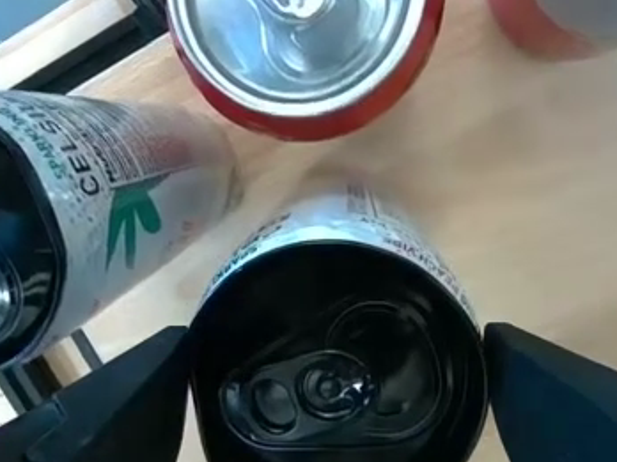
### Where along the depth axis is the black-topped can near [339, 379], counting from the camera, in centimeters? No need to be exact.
It's roughly 10cm from the lens.

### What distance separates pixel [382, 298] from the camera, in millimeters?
About 104mm from the camera.

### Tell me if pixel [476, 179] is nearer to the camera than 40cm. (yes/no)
yes

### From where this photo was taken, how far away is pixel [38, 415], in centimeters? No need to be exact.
The depth is 7cm.

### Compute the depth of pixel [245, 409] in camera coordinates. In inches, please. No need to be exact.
The camera is 4in from pixel [245, 409].

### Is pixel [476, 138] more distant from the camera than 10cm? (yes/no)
yes

